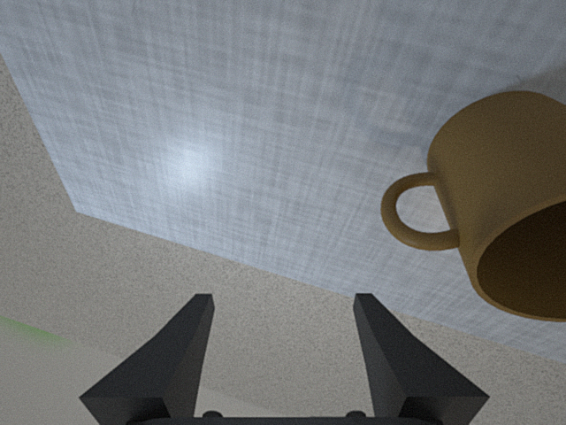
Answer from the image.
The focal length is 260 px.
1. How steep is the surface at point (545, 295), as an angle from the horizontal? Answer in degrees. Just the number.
90
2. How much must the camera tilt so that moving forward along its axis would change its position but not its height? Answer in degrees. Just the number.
49
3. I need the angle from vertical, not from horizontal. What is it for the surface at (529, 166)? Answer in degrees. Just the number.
0
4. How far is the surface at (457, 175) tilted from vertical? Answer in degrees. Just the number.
0
